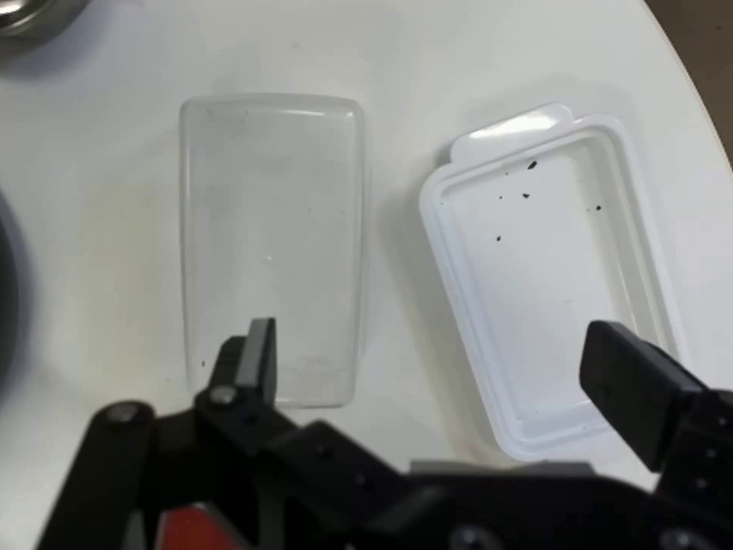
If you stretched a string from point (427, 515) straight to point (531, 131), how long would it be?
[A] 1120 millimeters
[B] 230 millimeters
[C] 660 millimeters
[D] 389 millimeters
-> B
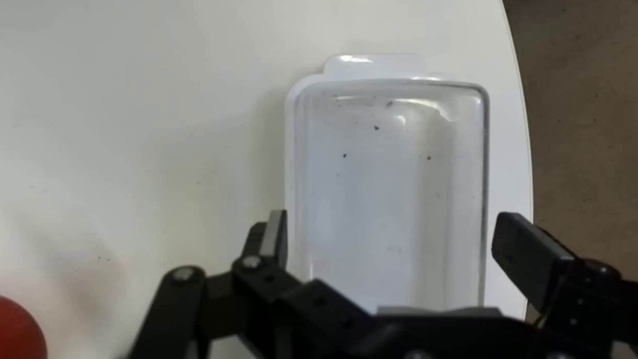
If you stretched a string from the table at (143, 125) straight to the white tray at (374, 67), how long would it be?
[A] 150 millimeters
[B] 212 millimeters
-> A
